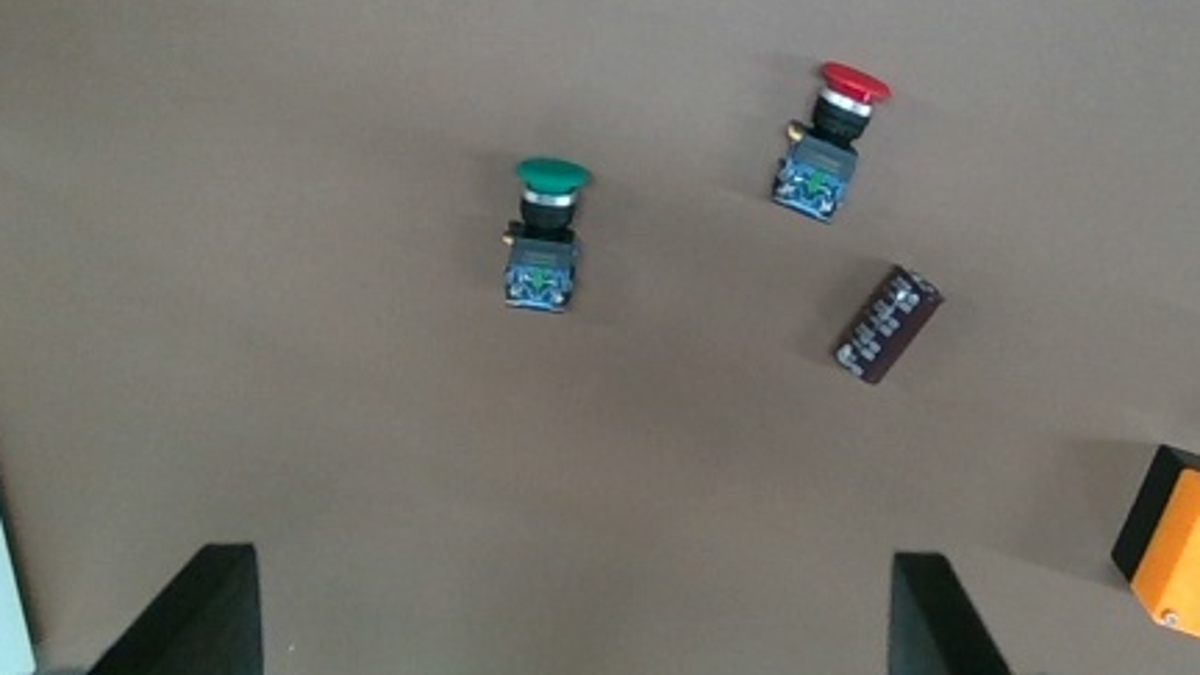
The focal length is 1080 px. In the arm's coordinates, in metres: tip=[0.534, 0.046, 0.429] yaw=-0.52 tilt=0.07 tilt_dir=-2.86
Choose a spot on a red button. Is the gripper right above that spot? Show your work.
Red button: at (845, 79)
Spot straight below the gripper: (670, 162)
Error right in the image ~ 0.092 m
Error up in the image ~ 0.046 m
Image right, in the arm's axes = (cos(yaw), sin(yaw)) = (cos(-0.52), sin(-0.52)) = (0.868, -0.497)
Image up, in the arm's axes = (-sin(yaw), cos(yaw)) = (0.497, 0.868)
Move = error right * image right + error up * image up = 0.092 * (0.868, -0.497) + 0.046 * (0.497, 0.868) = (0.103, -0.006) m
Target = tip + move = (0.534, 0.046) + (0.103, -0.006) = (0.637, 0.040) m
Distance to move = sqrt(0.103**2 + (-0.006)**2) = 0.103 m
Lined up (within 0.02 m)? 0.103 >= 0.02, so no
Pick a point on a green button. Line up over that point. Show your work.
Green button: at (548, 176)
Spot straight below the gripper: (670, 162)
Error right in the image ~ -0.064 m
Error up in the image ~ -0.003 m
Image right, in the arm's axes = (cos(yaw), sin(yaw)) = (cos(-0.52), sin(-0.52)) = (0.868, -0.497)
Image up, in the arm's axes = (-sin(yaw), cos(yaw)) = (0.497, 0.868)
Move = error right * image right + error up * image up = -0.064 * (0.868, -0.497) + (-0.003) * (0.497, 0.868) = (-0.057, 0.029) m
Target = tip + move = (0.534, 0.046) + (-0.057, 0.029) = (0.477, 0.075) m
Distance to move = sqrt((-0.057)**2 + 0.029**2) = 0.064 m
Lined up to begin with (within 0.02 m)? 0.064 >= 0.02, so no
